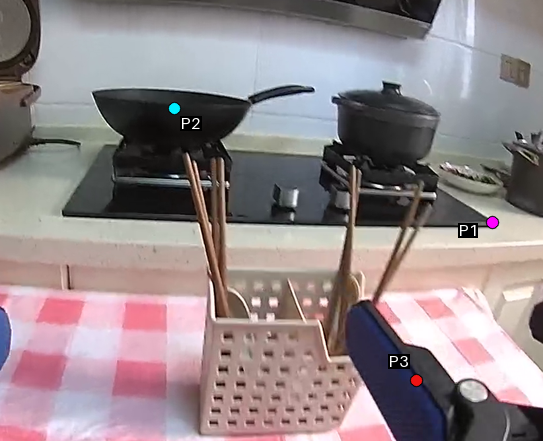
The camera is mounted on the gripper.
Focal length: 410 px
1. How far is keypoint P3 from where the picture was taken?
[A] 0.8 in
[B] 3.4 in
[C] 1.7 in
B
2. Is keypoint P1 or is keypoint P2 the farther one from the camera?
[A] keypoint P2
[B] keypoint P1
B
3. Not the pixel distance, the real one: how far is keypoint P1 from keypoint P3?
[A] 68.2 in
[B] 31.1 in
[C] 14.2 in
B
